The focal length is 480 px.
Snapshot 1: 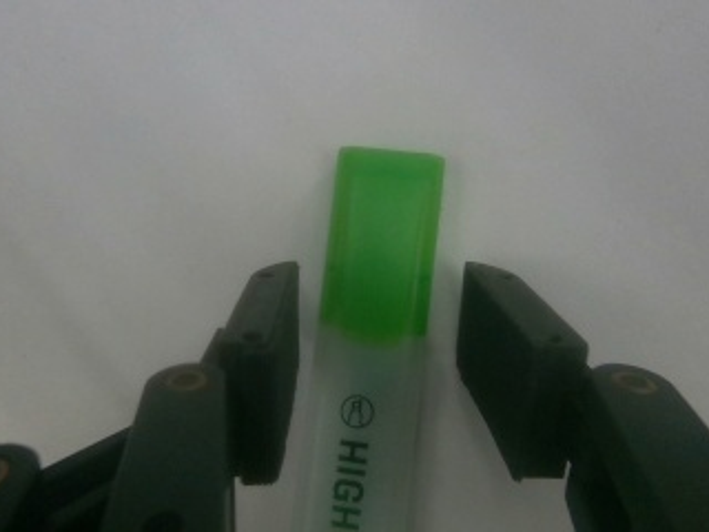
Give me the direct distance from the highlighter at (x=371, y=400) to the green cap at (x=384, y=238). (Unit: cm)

3.7 cm

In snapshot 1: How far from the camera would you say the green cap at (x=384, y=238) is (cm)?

11.3 cm

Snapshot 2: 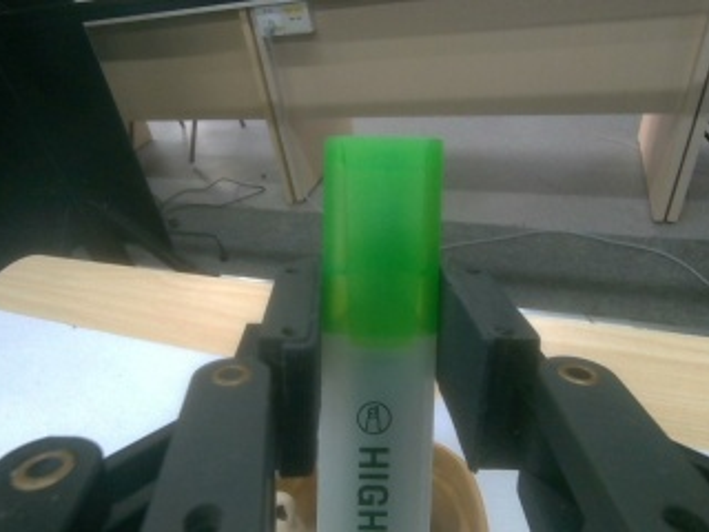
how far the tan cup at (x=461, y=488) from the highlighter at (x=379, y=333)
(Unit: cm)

10.4 cm

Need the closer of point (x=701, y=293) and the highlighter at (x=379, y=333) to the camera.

the highlighter at (x=379, y=333)

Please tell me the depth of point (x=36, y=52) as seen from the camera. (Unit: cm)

111.9 cm

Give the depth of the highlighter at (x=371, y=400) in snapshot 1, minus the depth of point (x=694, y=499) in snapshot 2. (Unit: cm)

5.0 cm

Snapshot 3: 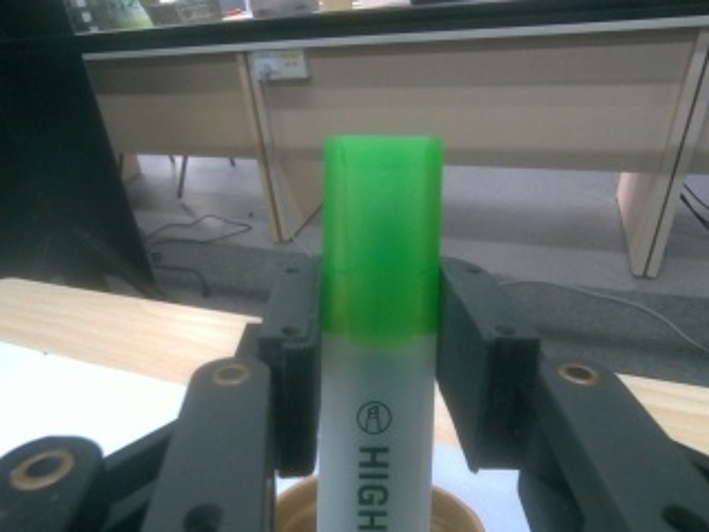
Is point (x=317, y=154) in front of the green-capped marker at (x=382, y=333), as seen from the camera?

no

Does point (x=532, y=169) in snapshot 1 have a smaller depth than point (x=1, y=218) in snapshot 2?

yes

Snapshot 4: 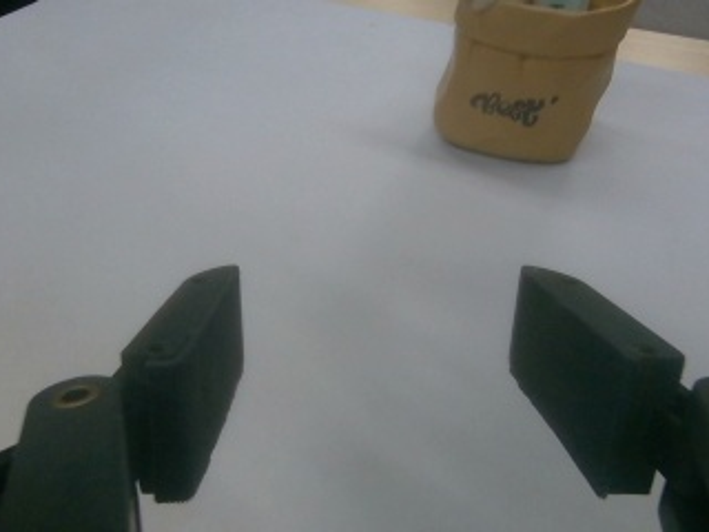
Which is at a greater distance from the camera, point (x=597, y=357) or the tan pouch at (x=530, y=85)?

the tan pouch at (x=530, y=85)

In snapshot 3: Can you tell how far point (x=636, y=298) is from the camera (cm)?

143.5 cm

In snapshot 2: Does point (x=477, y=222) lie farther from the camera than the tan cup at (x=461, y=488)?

yes

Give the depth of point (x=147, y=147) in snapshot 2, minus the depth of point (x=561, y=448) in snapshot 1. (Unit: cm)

251.9 cm

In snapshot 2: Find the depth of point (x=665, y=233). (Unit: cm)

144.1 cm

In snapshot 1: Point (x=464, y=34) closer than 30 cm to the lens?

yes

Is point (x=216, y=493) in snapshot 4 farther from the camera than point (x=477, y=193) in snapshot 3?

no

